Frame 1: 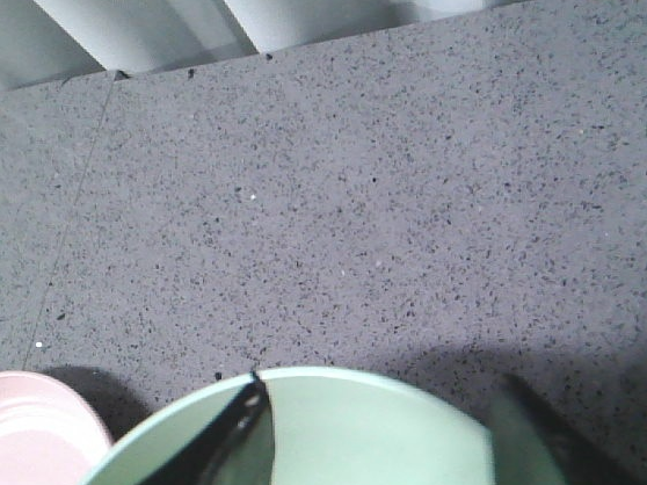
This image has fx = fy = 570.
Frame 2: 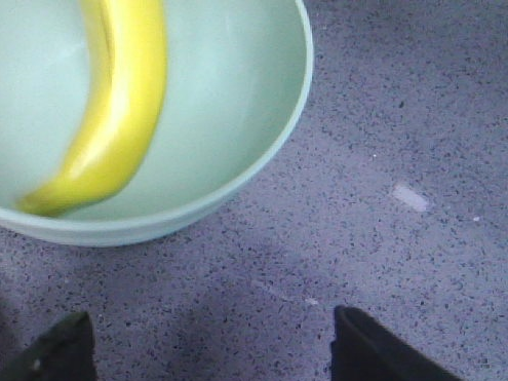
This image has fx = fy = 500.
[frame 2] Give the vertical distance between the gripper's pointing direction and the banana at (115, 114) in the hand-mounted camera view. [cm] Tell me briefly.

3.6 cm up in the tool frame.

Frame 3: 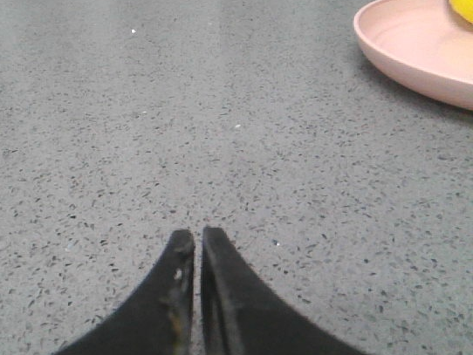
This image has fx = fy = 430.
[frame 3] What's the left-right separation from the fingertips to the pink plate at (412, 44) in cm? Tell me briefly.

Close to 16.9 cm right.

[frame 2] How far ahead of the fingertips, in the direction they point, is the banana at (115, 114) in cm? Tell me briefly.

Roughly 15.5 cm.

